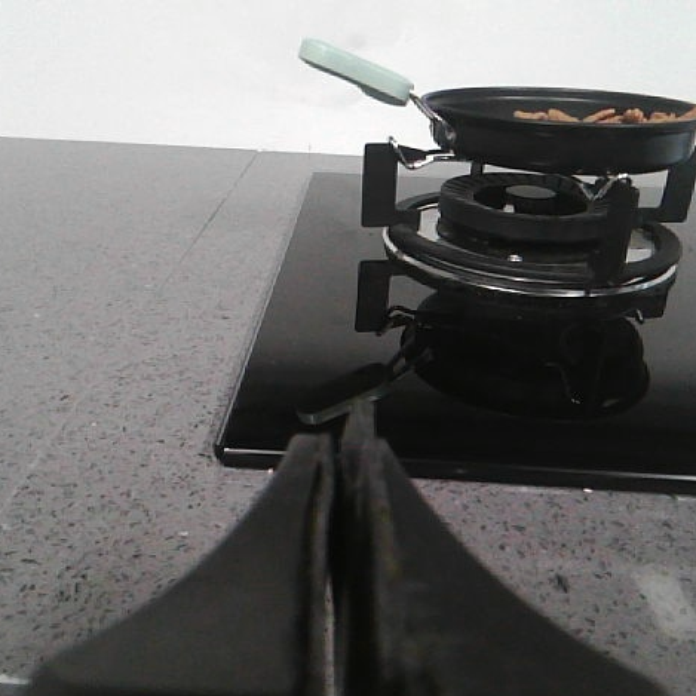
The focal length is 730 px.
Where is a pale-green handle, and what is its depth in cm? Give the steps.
Location: (356, 70)
Edge pixels: (300, 48), (411, 97)
Apparent size = sqrt((411 - 300)^2 + (97 - 48)^2) = 121 px
Physical size ≈ 6.4 cm
Depth = focal length * physical size / apparent size = 730 * 6.4 / 121 = 38.6 cm
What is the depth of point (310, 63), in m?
0.377
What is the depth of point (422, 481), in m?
0.245
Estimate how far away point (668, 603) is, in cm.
20.1
